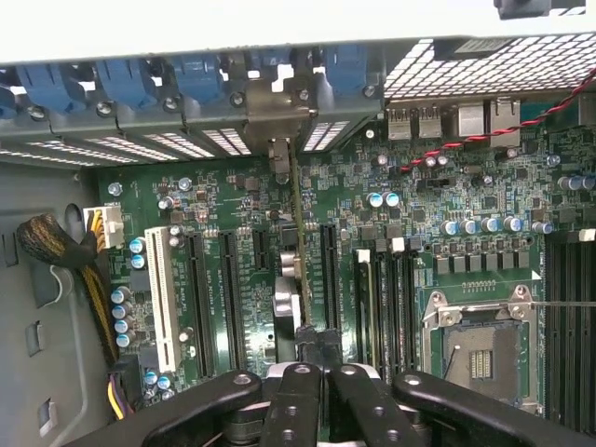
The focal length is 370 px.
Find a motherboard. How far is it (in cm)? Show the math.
Position in the image: (423, 256)
Edge pixels: (109, 258), (545, 268)
Size in the image = √((545 - 109)² + (268 - 258)²) = 436 px
True size ≈ 27.6 cm
Distance from the camera = focal length × true size / size in the image = 370 × 27.6 / 436 = 23.4 cm
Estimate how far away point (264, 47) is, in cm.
7.5
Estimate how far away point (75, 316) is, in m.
0.199
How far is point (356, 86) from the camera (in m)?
0.106
